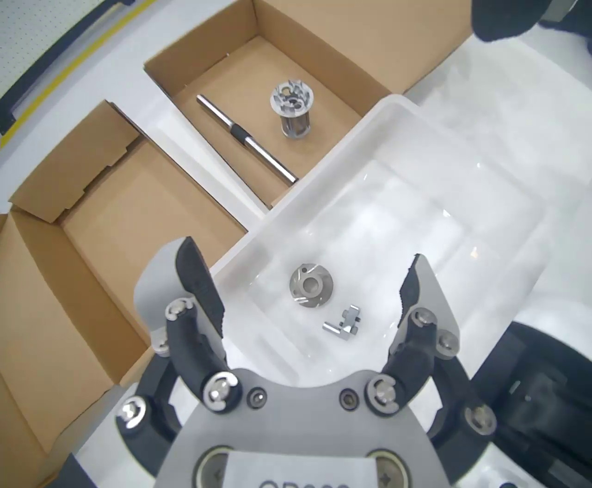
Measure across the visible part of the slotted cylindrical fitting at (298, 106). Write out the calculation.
Physical span: about 4.7 cm
Edges: (279, 115), (313, 100)
Apparent span = sqrt((313 - 279)^2 + (115 - 100)^2) = 37 px
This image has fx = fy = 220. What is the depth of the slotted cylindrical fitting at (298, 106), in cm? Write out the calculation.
Depth = focal length * physical span / apparent span = 220 * 4.7 / 37 = 27.9 cm
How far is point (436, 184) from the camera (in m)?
0.287
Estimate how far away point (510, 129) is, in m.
0.308
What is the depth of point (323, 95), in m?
0.341
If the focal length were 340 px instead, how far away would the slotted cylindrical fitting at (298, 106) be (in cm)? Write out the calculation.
Depth = focal length * physical span / apparent span = 340 * 4.7 / 37 = 43.2 cm
